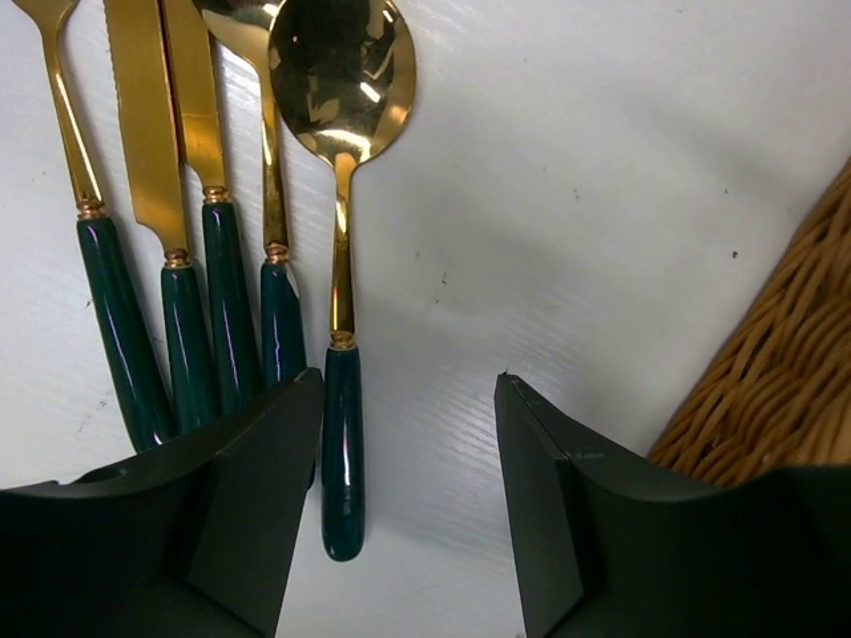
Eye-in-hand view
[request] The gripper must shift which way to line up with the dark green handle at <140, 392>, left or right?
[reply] Left.
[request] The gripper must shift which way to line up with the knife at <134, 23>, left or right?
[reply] Left.
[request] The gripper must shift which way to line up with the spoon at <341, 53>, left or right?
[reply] Left.
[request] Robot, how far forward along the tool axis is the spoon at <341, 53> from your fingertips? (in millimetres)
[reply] Roughly 67 mm.
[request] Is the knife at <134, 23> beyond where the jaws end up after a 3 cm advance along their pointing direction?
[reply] Yep.
